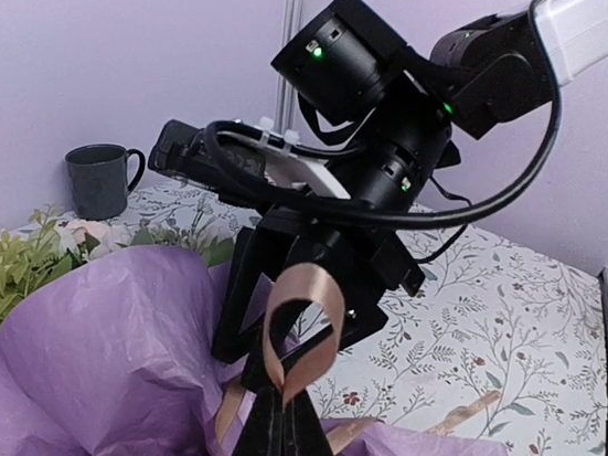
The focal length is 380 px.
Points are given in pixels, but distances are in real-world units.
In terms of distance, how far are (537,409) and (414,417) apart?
0.419ft

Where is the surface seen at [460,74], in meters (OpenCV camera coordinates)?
(0.093, -0.088, 0.195)

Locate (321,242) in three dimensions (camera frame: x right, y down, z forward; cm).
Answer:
(0.8, 0.6, 17.0)

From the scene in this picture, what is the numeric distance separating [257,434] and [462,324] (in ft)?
1.21

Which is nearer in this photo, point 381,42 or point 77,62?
point 381,42

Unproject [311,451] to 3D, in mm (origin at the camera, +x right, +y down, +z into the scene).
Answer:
(2, 43, 65)

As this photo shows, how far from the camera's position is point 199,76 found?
0.61 metres

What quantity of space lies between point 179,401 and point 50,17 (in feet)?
1.63

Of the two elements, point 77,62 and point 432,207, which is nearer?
point 77,62

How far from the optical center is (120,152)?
49.4cm

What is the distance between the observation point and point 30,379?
146 mm

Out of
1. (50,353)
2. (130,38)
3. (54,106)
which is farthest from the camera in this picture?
(130,38)

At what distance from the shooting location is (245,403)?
18.3 cm

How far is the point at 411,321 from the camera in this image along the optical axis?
37.8cm

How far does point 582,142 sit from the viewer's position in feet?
1.64

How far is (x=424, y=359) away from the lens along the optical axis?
33.2 centimetres

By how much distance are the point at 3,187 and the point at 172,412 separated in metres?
0.44

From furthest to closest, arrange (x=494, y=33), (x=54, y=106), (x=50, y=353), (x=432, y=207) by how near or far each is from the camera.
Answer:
1. (x=432, y=207)
2. (x=54, y=106)
3. (x=494, y=33)
4. (x=50, y=353)

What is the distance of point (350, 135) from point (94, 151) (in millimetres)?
431

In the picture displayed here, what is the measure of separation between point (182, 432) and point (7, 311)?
0.15m

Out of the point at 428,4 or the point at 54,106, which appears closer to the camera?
the point at 54,106

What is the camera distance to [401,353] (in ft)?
1.10

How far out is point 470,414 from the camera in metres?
0.28
